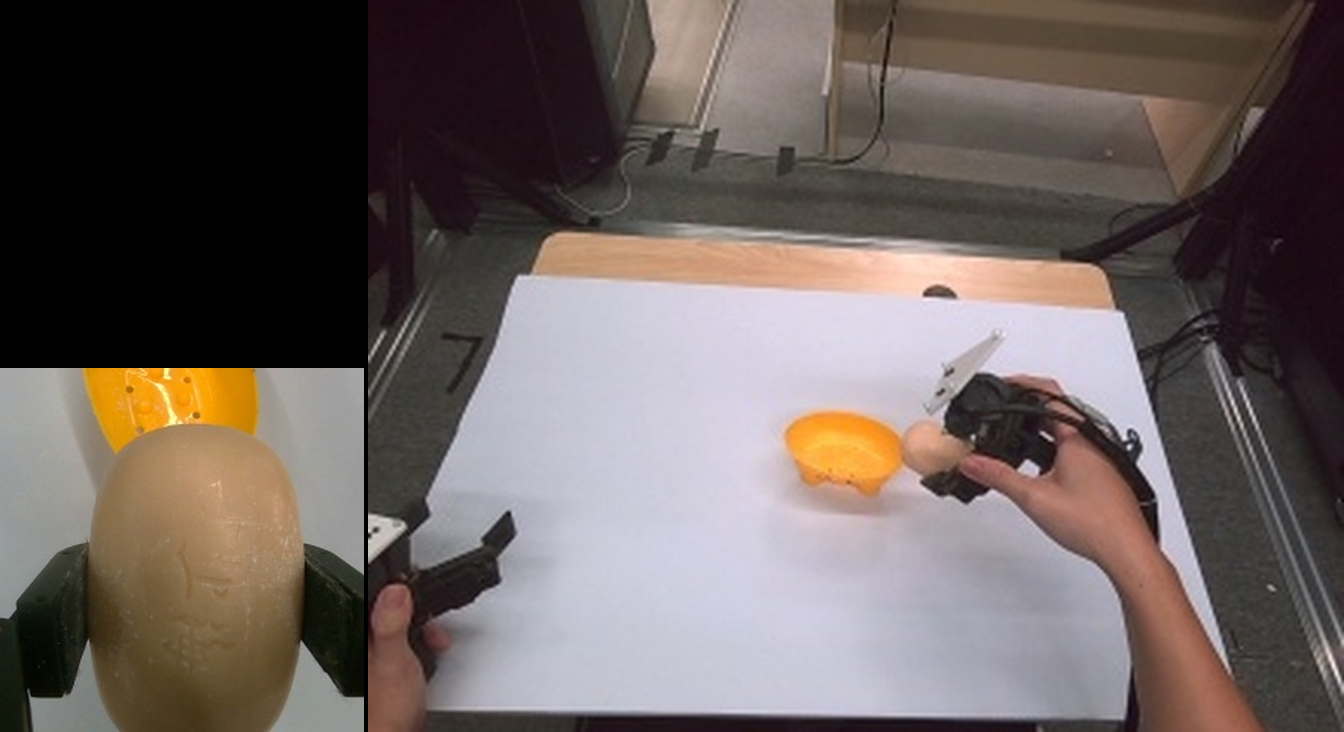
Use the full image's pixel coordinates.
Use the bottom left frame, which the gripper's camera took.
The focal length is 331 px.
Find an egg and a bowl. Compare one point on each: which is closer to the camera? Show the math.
Egg: at (196, 580), depth ≈ 7.0 cm
Bowl: at (173, 398), depth ≈ 15.7 cm
Compare the depths: 7.0 < 15.7
Closer to the camera: egg
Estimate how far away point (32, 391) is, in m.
0.199
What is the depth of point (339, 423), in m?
0.201
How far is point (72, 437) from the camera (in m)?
0.197
